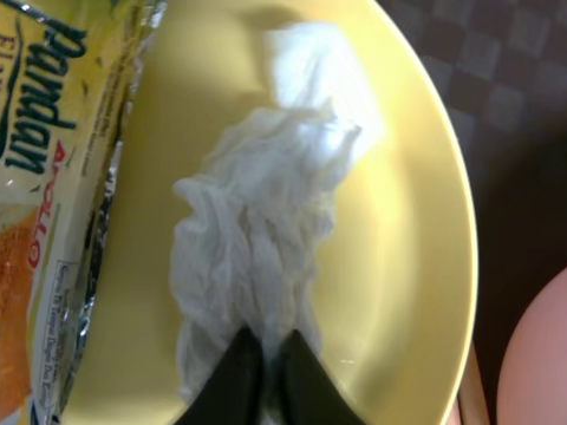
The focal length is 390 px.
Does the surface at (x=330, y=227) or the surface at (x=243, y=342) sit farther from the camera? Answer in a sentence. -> The surface at (x=330, y=227) is deeper.
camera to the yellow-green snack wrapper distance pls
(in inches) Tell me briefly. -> About 3.7 in.
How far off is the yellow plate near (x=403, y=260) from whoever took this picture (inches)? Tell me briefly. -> About 4.1 in.
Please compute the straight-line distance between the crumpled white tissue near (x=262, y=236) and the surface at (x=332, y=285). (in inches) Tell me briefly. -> 1.1 in or so.
